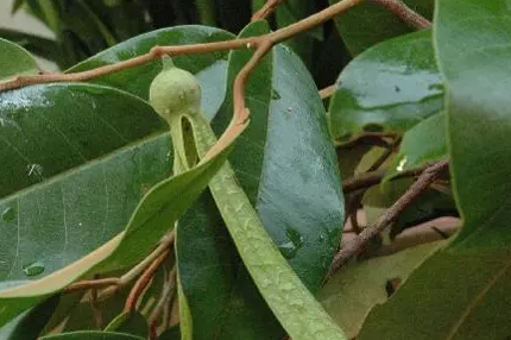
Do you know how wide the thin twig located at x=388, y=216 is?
4 millimeters
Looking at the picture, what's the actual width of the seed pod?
14 millimeters
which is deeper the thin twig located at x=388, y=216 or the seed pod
the thin twig
